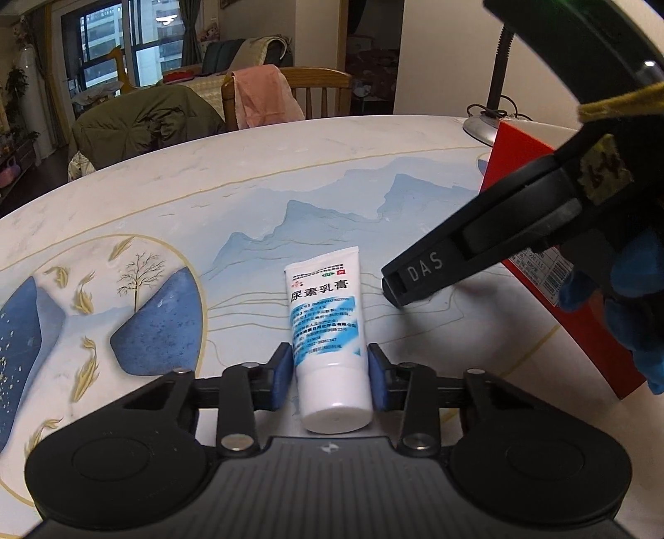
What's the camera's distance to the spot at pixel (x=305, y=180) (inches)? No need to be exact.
13

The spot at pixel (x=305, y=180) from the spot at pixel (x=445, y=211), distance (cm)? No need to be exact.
15

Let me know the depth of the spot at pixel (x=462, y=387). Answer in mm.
90

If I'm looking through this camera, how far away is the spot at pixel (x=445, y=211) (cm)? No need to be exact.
29

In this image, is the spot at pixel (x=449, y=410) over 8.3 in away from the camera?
No.

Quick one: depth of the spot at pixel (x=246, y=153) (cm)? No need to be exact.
38

